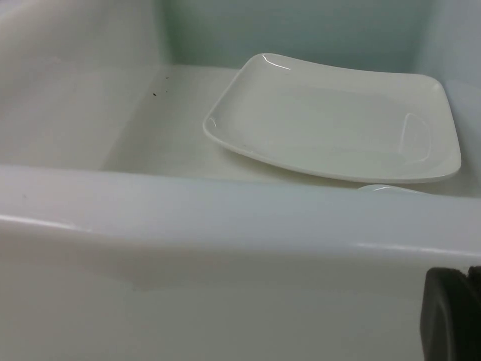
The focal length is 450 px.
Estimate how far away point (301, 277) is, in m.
0.14
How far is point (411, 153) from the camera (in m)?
0.44
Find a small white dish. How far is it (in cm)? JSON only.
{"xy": [330, 122], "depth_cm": 47.9}
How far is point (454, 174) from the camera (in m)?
0.41
